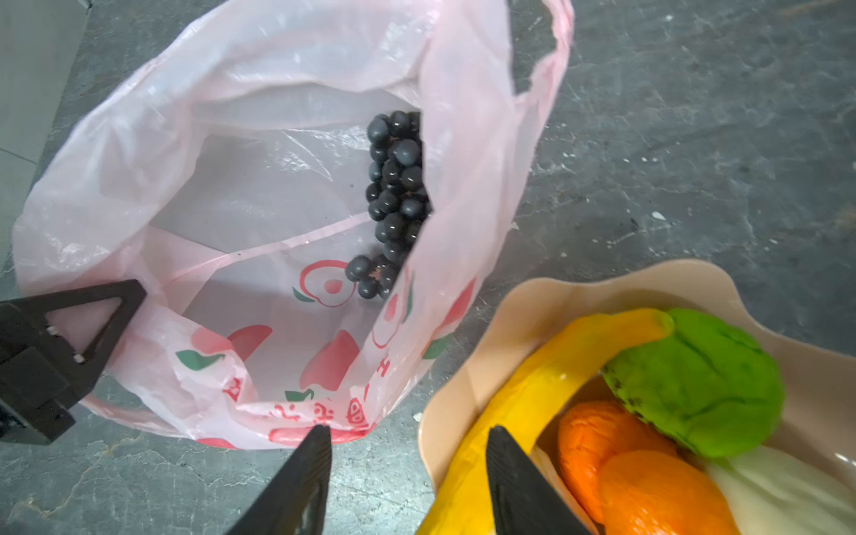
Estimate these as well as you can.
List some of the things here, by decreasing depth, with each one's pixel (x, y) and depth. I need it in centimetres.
black grape bunch: [397, 195], 23.7 cm
yellow banana: [545, 382], 18.1 cm
orange fruit: [590, 434], 17.5 cm
green vegetable: [708, 386], 14.1 cm
orange fruit: [642, 492], 13.5 cm

